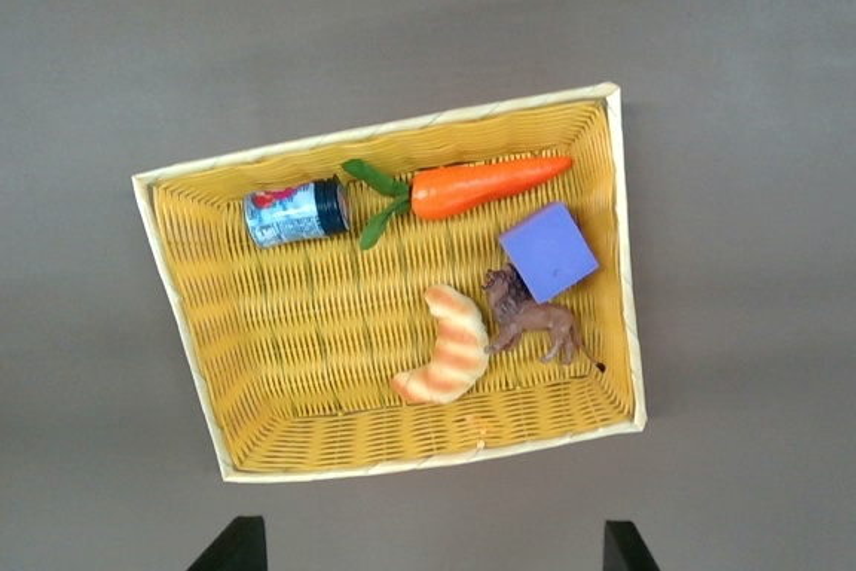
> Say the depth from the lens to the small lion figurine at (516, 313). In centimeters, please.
51.1 centimeters
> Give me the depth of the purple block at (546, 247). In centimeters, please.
46.8 centimeters
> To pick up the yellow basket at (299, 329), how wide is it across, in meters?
0.385 meters
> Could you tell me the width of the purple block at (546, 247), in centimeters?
5.7 centimeters
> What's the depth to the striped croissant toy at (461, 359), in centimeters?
51.7 centimeters
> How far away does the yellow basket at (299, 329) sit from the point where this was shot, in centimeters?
54.7 centimeters
